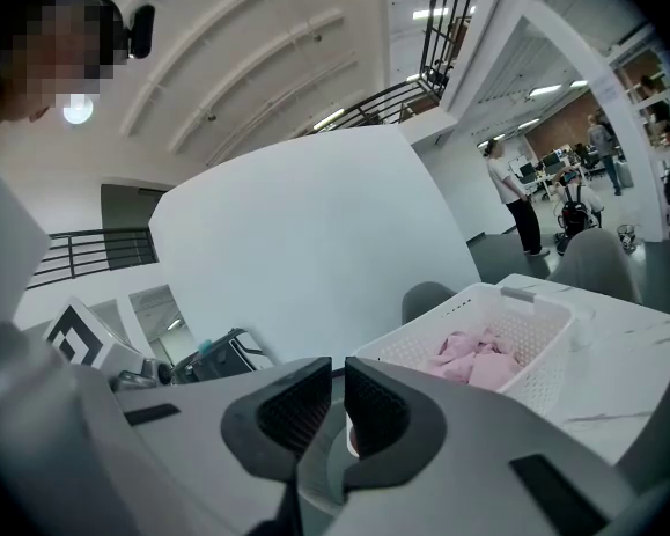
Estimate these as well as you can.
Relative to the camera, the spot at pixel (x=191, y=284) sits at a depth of 2.32 m.
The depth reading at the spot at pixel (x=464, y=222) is 3.78 m.
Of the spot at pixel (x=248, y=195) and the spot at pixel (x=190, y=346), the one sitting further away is the spot at pixel (x=190, y=346).
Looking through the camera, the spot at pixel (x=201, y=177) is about 2.05 m away.
